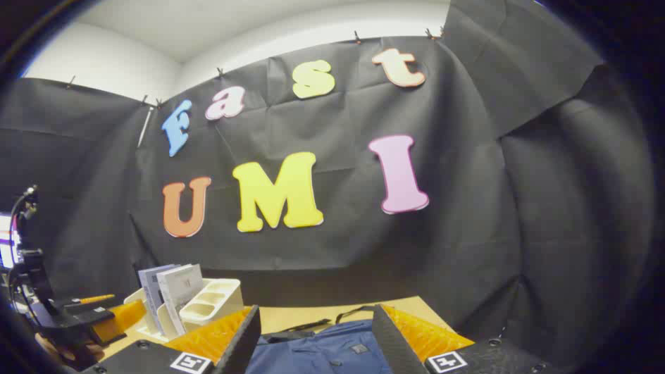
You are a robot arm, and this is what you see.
the surface at (119, 229) depth - 854 mm
camera range to the surface at (378, 179) - 763 mm
d_depth(the surface at (170, 134), the surface at (366, 170)) - 262 mm
the surface at (212, 267) ↔ the surface at (265, 76) distance - 1039 mm
3D dist the surface at (119, 229) to the surface at (251, 72) - 1211 mm
the surface at (265, 76) depth - 1004 mm
